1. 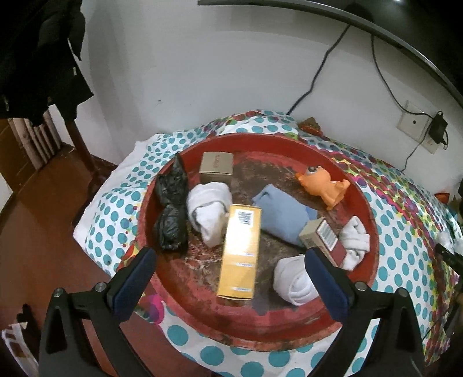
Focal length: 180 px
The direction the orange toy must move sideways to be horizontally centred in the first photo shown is left.
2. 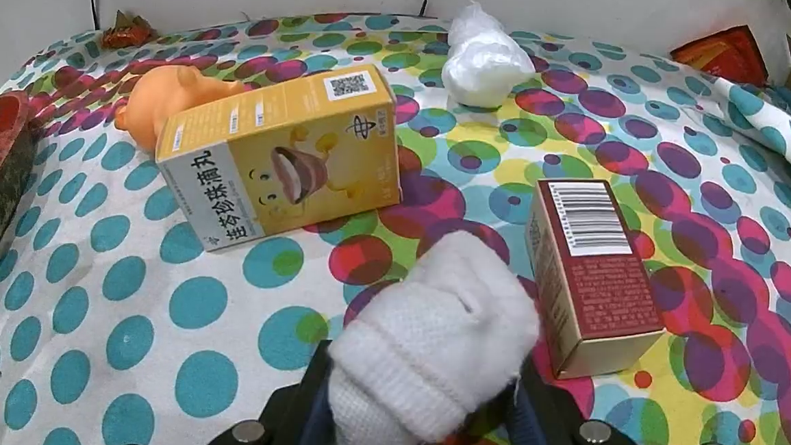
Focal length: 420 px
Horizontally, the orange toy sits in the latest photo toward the left.
